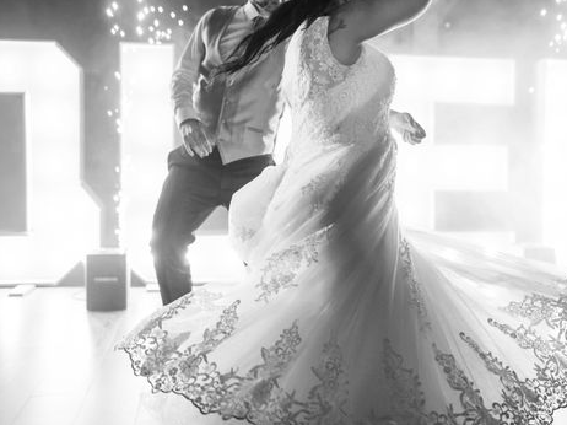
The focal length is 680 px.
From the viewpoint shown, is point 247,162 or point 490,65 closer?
point 247,162

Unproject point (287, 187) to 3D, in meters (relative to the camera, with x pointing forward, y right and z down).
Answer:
(1.66, 0.01, -0.06)

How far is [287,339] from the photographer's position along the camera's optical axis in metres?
1.45

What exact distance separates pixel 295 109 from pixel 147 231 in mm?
2660

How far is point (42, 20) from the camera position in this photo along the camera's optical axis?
13.9ft

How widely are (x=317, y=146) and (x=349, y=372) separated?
54cm

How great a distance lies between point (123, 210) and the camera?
412 centimetres

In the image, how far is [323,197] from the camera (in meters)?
1.57

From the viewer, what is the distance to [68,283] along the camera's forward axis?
4.33 metres

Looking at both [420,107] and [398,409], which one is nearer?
[398,409]

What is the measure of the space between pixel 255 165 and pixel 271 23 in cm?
73

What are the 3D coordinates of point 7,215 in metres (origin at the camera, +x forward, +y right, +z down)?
(4.97, -2.00, 0.02)

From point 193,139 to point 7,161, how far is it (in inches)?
125

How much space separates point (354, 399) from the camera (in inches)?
54.5

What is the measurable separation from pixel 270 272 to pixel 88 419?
863 mm

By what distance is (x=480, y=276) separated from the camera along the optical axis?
175 cm

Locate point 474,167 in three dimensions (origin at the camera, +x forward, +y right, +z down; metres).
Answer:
(4.40, 1.25, -0.29)

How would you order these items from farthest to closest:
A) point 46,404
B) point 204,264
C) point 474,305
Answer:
1. point 204,264
2. point 46,404
3. point 474,305

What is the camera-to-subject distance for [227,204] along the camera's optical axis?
233cm

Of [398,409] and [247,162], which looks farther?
[247,162]

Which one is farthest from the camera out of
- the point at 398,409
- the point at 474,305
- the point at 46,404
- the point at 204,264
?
the point at 204,264

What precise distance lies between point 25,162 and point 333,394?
3.75 metres

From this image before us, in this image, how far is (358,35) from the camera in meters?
1.52
